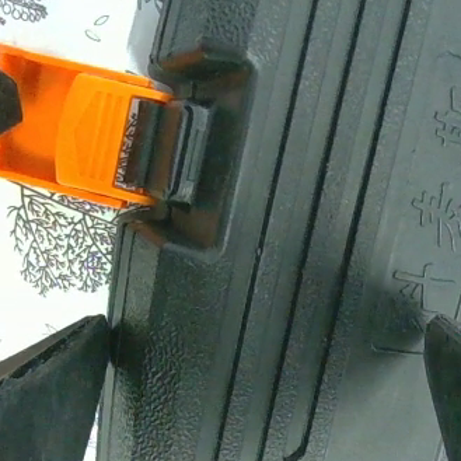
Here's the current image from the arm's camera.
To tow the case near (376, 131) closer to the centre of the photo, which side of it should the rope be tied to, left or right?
left
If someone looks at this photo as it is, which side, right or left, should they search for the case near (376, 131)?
right
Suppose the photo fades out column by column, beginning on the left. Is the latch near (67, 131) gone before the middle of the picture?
yes
